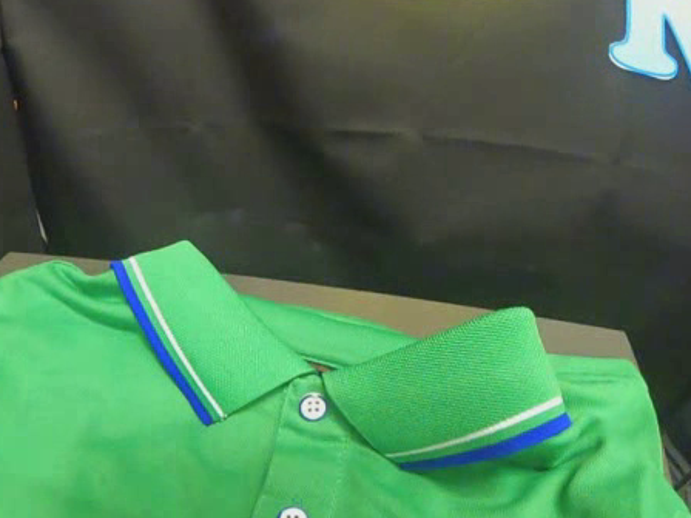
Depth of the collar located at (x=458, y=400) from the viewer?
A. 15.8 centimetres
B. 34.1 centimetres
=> A.
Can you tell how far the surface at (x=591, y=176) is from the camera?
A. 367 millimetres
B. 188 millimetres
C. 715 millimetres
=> C.
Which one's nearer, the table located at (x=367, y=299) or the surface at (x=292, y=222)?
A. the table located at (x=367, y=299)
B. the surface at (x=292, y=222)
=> A.
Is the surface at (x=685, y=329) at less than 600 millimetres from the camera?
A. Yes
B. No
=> B.
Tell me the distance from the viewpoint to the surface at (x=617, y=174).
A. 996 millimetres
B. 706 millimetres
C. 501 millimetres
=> B.
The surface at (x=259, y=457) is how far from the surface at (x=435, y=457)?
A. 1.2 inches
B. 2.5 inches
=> B.
